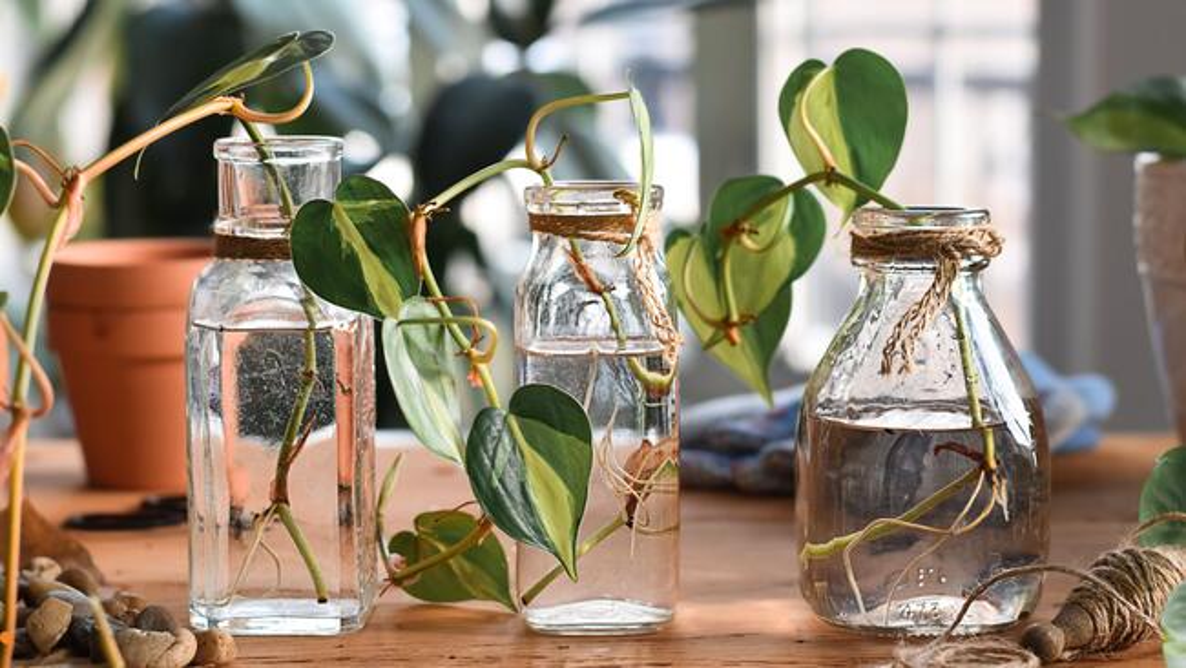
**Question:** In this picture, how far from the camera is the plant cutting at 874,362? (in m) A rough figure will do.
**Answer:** Maybe 0.88 meters.

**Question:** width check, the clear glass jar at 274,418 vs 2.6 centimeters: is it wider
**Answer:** yes

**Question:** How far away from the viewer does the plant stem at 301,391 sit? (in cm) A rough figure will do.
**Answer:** 88 centimeters from the camera.

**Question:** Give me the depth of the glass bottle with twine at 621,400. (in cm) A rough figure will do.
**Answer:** The glass bottle with twine at 621,400 sits about 89 centimeters away.

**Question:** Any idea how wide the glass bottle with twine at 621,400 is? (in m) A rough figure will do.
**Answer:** Looks like 0.05 meters.

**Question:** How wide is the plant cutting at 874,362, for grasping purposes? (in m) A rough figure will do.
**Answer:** That'd be about 0.08 meters.

